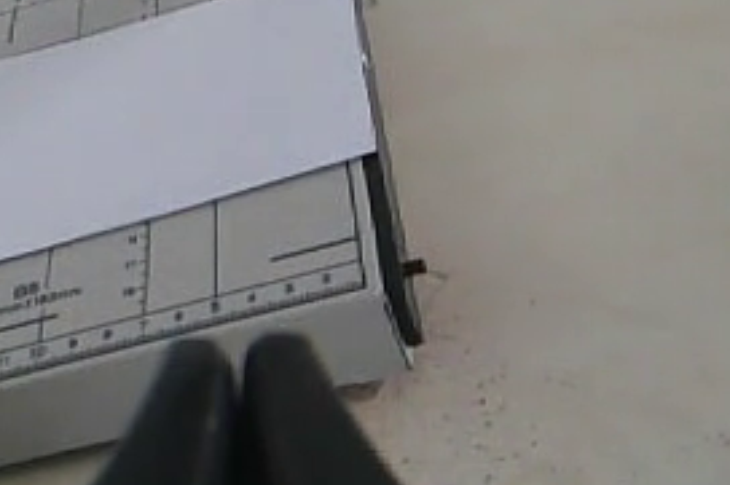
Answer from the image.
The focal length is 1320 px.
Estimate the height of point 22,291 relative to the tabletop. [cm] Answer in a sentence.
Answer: Point 22,291 is 3.8 cm above the tabletop.
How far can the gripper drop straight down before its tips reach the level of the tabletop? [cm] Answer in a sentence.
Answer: The tool tip's height over the tabletop is 18.6 cm.
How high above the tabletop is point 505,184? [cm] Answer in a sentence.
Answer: Measured up from the tabletop, point 505,184 is at 0.0 cm.
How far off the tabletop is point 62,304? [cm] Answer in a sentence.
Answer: Measured up from the tabletop, point 62,304 is at 3.7 cm.
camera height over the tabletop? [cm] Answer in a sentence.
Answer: The lens's height over the tabletop is 28.0 cm.
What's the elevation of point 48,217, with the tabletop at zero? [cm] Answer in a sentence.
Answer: Relative to the tabletop, the height of point 48,217 is 3.9 cm.
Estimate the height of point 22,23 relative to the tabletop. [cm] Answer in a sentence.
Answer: Measured up from the tabletop, point 22,23 is at 3.6 cm.
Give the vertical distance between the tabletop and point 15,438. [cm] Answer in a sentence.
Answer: Measured up from the tabletop, point 15,438 is at 1.5 cm.
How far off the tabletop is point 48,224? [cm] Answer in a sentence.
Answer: Measured up from the tabletop, point 48,224 is at 3.9 cm.
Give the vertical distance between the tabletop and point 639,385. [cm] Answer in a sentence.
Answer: Measured up from the tabletop, point 639,385 is at 0.0 cm.
